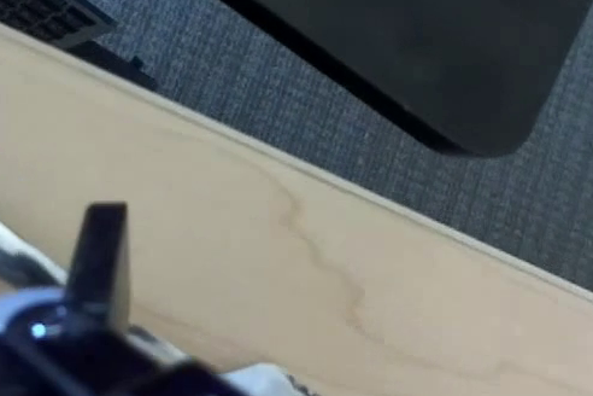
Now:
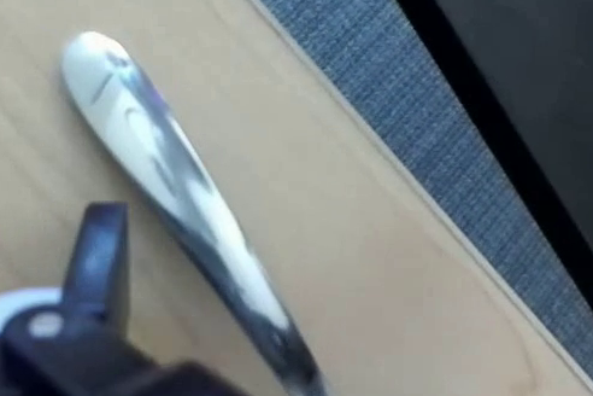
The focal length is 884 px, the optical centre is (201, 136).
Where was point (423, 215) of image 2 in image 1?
[148, 112]
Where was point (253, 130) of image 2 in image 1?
out of view
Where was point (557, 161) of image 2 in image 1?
out of view
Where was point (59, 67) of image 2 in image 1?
out of view
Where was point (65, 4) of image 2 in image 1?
out of view
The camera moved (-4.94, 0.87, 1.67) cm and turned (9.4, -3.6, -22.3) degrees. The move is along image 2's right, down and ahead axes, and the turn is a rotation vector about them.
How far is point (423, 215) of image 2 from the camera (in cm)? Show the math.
In image 1: (148, 112)
Lens distortion: small
Without the rotation = (148, 112) rotated by (-9.4, 3.6, 22.3) degrees = (187, 246)
Parallax in x = 187 − 423 = -236 px
Pixels from centre = 187 − 201 = -14 px
Depth = (focal length × move right − pixels from centre × move ahead) / parallax = (884 × (-4.94) − (-14) × 1.67) / (-236) = (-4366.96 − (-23.38)) / (-236) = -4343.58 / (-236) = 18.4 cm
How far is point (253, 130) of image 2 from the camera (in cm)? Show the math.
In image 1: out of view, so can't triangulate
Depth by eye ≈ 17.4 cm
